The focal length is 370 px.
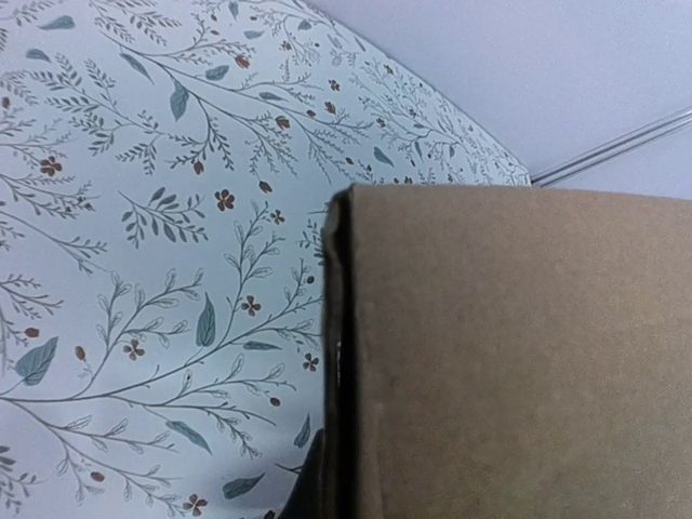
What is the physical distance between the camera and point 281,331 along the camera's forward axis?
0.852ft

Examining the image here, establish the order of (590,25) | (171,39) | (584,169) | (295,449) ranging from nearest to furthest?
(295,449) < (171,39) < (590,25) < (584,169)

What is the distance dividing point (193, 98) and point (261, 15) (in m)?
0.165

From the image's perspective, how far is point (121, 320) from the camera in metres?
0.189

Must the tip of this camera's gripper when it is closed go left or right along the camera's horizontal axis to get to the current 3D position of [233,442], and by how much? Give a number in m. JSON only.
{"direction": "left", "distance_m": 0.071}

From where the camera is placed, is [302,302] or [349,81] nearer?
[302,302]

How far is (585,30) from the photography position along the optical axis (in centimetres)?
41.9

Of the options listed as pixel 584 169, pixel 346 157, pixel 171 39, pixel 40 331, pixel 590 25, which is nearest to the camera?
pixel 40 331

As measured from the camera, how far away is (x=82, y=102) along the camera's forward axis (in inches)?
7.89

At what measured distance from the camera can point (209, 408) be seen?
208mm

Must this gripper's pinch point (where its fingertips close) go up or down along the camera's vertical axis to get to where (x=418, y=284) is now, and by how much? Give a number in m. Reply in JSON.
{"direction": "up", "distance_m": 0.049}

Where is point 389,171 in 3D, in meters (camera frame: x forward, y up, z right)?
(0.404, 0.092, 0.053)

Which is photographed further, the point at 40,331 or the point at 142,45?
the point at 142,45

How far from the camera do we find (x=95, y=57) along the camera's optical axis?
0.212 metres

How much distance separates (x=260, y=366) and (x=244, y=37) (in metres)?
0.308

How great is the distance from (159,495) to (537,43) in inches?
27.43

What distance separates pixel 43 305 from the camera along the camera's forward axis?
16.0cm

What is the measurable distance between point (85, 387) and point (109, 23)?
27.9 cm

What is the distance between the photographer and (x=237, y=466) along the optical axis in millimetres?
205

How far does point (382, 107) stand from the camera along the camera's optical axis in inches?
17.24

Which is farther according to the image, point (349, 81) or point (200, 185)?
point (349, 81)

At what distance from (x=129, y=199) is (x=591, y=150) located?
0.907 meters

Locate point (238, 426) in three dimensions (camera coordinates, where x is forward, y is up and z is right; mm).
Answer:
(216, -112, -67)

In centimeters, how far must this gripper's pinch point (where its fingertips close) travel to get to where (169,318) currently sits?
15.9

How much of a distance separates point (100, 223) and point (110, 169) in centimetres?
3.9

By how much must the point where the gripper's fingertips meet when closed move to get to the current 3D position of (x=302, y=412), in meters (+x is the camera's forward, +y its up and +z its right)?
(0.156, -0.062, -0.029)

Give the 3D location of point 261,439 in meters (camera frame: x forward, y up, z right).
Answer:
(0.223, -0.125, -0.054)
